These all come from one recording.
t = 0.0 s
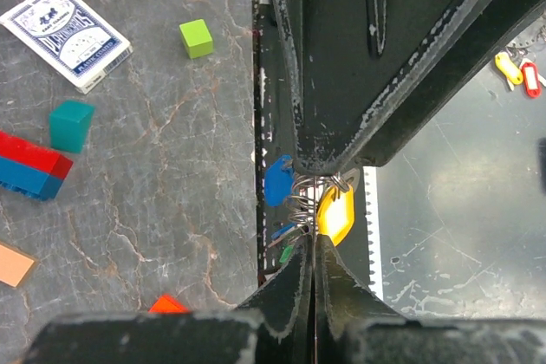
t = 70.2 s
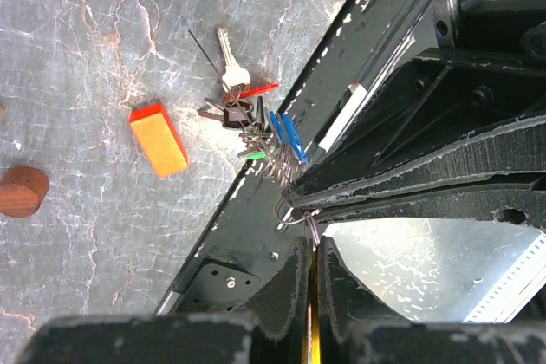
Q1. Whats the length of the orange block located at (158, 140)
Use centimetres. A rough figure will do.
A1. about 6cm

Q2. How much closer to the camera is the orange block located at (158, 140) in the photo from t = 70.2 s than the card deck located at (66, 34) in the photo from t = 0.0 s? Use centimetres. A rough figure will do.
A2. 6cm

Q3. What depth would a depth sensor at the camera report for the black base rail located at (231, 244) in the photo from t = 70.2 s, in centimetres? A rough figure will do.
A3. about 38cm

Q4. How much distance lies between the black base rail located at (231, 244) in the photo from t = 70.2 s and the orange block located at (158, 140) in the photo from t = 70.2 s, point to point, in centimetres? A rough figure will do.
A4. about 14cm

